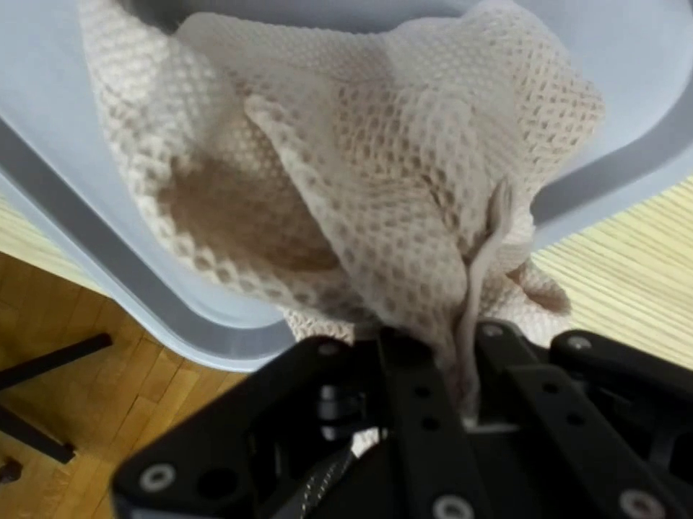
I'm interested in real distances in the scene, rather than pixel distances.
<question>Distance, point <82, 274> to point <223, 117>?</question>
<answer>21 centimeters.</answer>
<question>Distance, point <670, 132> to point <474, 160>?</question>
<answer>13 centimeters.</answer>
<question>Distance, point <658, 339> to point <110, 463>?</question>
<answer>170 centimeters.</answer>
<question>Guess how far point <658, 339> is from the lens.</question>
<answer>29 centimeters.</answer>
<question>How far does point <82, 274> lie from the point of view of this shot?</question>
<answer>29 centimeters.</answer>
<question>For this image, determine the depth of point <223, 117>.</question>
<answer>13 centimeters.</answer>
